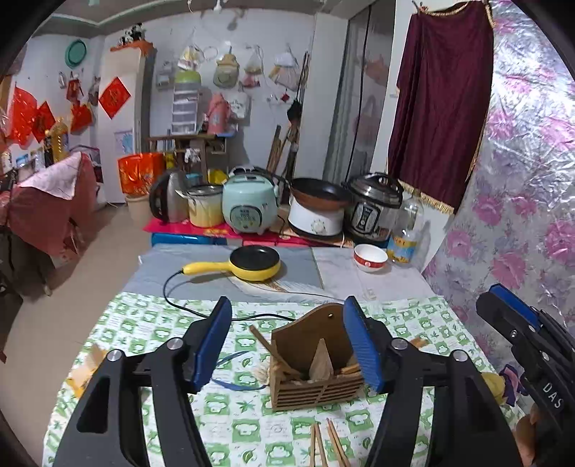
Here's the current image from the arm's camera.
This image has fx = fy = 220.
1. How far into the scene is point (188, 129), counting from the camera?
around 1.633 meters
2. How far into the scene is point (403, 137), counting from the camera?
around 0.842 meters
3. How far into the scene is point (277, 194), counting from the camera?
around 0.822 meters
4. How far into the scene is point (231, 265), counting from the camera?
around 0.612 meters
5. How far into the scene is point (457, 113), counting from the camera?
around 0.502 meters
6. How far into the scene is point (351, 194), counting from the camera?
around 0.839 meters
